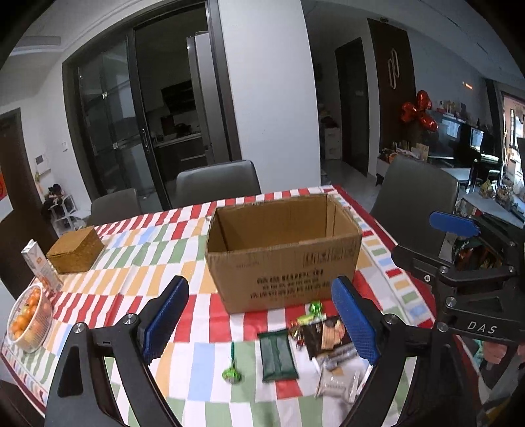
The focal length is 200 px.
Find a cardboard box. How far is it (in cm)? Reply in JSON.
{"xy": [276, 254], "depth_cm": 27.1}
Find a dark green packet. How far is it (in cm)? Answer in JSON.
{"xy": [276, 352], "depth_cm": 27.0}
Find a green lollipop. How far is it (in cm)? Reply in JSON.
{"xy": [232, 375], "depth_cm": 23.1}
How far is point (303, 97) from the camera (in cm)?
121.9
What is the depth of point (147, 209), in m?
1.772
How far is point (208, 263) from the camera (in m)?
0.277
